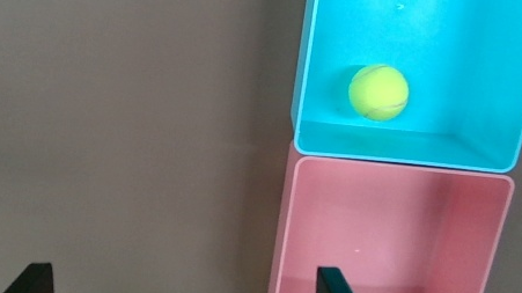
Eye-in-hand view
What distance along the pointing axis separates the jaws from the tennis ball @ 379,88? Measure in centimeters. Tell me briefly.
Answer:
33.9 centimetres from the fingertips.
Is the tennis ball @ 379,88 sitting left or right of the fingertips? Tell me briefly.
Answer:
Looks like right.
